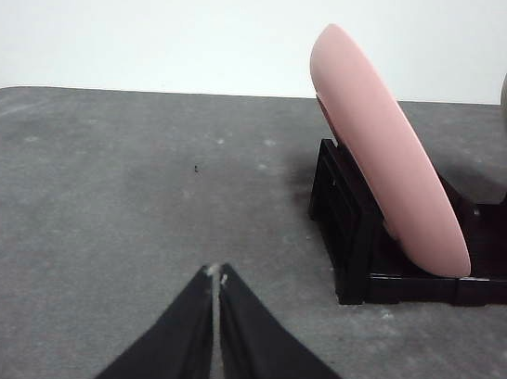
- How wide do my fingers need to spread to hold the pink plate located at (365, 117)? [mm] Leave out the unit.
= 38
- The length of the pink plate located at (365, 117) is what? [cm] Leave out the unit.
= 17.2
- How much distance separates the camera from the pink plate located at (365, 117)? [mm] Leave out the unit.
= 230
